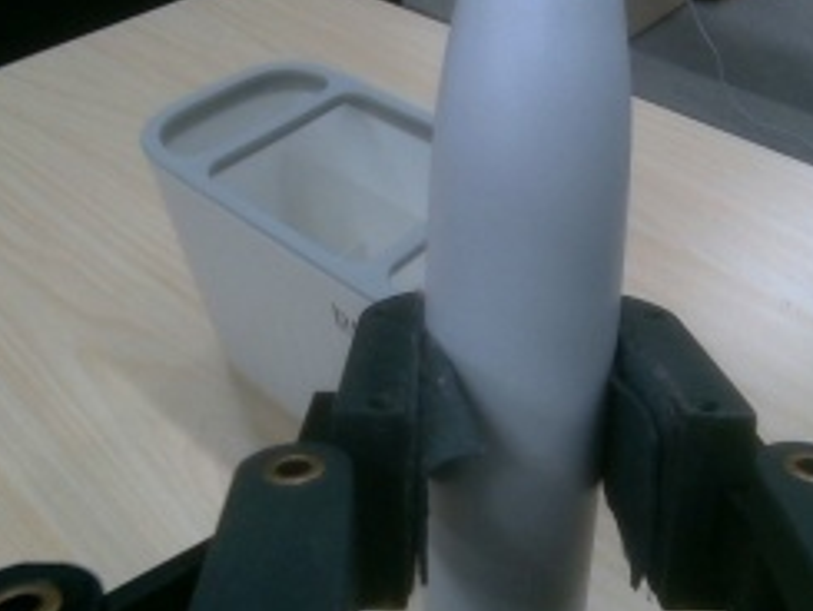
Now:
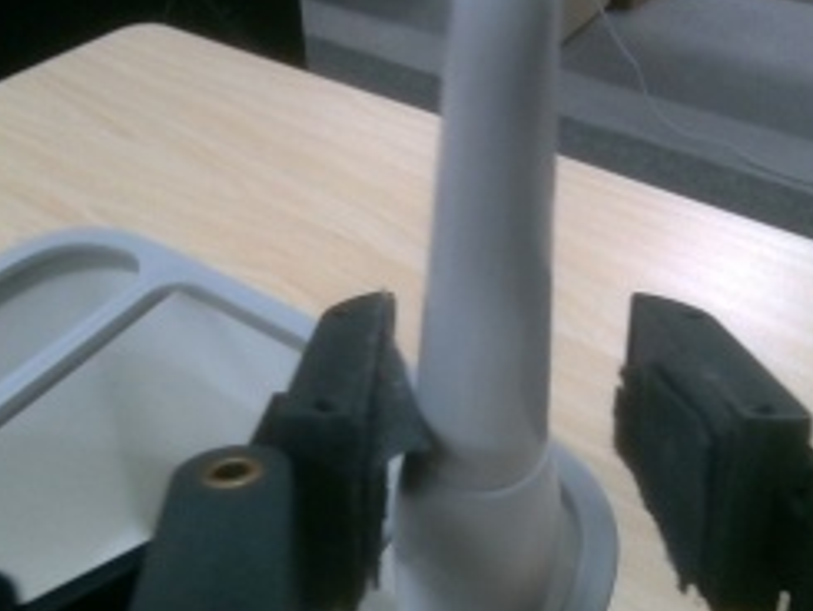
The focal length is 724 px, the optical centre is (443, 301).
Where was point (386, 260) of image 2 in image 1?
hidden
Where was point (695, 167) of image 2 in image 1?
hidden
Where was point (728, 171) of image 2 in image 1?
hidden
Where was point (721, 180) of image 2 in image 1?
hidden
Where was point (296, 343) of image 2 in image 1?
[419, 131]
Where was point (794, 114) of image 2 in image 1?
out of view
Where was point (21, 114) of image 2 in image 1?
[188, 28]
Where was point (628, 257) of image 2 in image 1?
[658, 165]
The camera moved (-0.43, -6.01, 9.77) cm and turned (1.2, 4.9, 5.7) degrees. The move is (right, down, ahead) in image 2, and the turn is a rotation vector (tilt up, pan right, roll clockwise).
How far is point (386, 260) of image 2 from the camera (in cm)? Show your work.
In image 1: hidden, so can't triangulate
Depth ≈ 33.4 cm
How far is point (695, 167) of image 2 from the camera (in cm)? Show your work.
In image 1: hidden, so can't triangulate
Depth ≈ 147.8 cm
